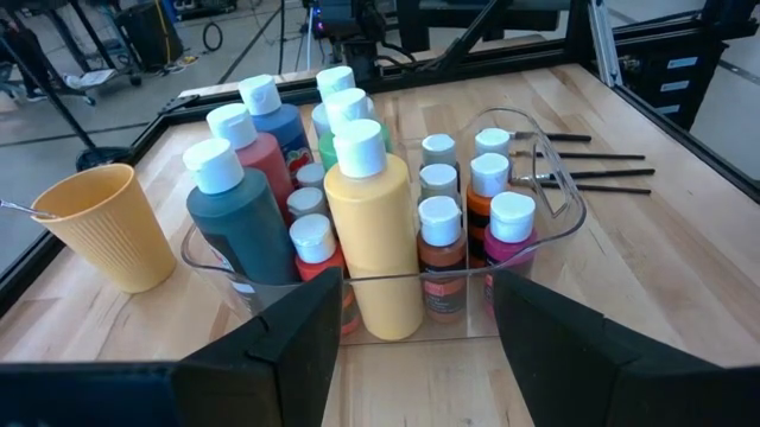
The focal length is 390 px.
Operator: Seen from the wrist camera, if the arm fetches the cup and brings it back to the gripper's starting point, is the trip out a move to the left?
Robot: yes
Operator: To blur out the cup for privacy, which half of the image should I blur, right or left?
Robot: left
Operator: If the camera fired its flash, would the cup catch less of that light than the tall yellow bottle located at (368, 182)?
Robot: yes
